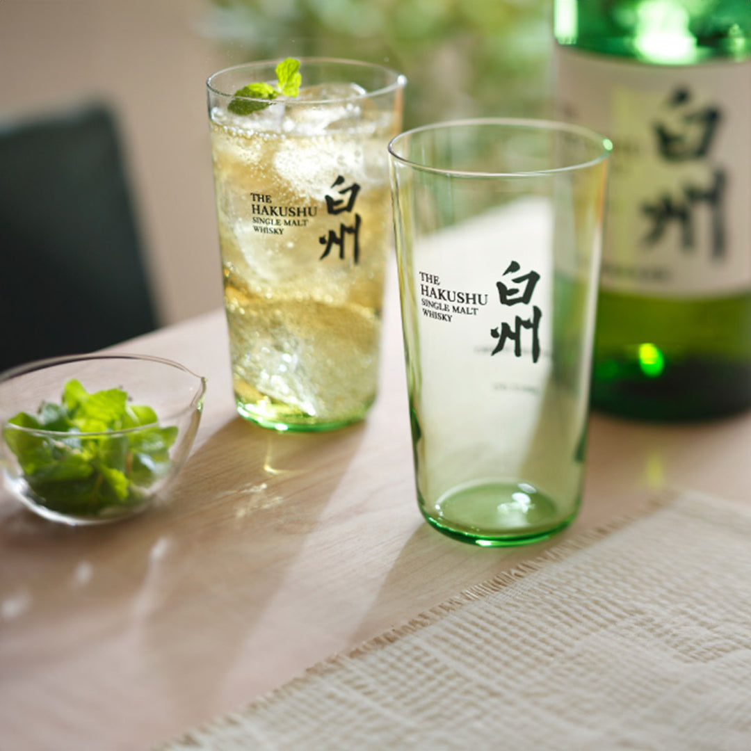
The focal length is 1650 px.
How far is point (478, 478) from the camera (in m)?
0.563
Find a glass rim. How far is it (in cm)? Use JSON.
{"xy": [505, 123], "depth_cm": 59.7}
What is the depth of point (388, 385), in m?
0.677
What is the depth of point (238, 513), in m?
0.575
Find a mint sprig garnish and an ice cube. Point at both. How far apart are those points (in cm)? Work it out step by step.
Mint sprig garnish: at (268, 90), depth ≈ 57.6 cm
Ice cube: at (325, 108), depth ≈ 57.5 cm
Offset in the image plane ≈ 2.1 cm
Depth offset = 57.6 − 57.5 = 0.1 cm
Distance = √(offset in the image plane² + depth offset²) = √(2.1² + 0.1²) = 2.1 cm
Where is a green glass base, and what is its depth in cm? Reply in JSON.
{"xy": [497, 514], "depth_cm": 55.7}
